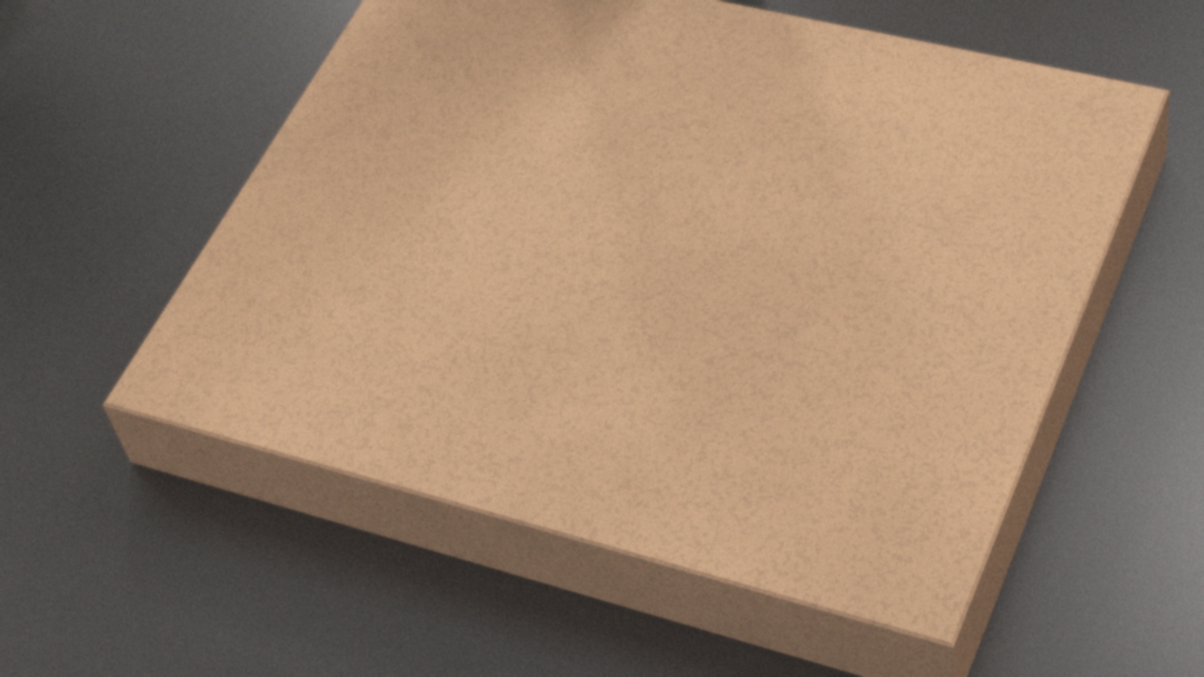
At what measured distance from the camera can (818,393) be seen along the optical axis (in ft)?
2.119

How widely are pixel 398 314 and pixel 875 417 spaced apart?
0.439 ft

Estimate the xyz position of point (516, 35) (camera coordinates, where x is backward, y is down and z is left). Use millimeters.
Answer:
(-742, -89, 25)

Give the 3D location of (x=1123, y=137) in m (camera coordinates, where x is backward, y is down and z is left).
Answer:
(-0.684, -0.054, -0.141)

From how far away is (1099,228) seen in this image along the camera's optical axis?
66.6cm

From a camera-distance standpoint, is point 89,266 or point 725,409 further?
point 89,266

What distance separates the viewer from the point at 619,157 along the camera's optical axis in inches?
27.79

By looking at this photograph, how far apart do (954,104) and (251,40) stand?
0.757 feet

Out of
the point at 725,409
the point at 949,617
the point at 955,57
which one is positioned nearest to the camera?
the point at 949,617

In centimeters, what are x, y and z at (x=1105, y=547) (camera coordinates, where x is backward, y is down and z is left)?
(-63.8, 5.3, -12.7)

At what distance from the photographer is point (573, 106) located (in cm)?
72.1

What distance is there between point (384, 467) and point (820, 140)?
0.154 m

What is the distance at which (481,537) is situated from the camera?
649mm

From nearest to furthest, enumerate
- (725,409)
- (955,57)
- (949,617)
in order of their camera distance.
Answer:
(949,617) → (725,409) → (955,57)

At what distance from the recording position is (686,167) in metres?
0.700

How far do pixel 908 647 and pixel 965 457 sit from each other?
5.3 centimetres

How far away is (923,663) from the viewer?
1.992 feet

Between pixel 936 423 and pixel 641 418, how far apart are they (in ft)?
0.247

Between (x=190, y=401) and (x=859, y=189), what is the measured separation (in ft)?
0.619

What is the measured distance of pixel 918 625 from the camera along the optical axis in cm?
60.0

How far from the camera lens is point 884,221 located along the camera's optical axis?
0.678 metres

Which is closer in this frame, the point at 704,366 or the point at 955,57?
the point at 704,366
